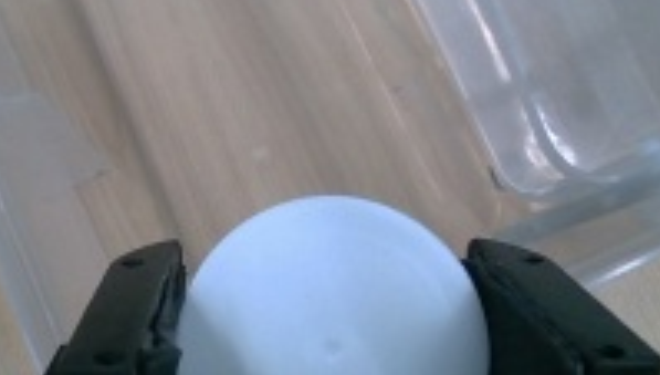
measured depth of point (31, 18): 0.269 m
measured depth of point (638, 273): 0.276 m
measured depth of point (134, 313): 0.081 m
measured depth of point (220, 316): 0.087 m
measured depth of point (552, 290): 0.087 m
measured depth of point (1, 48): 0.266 m
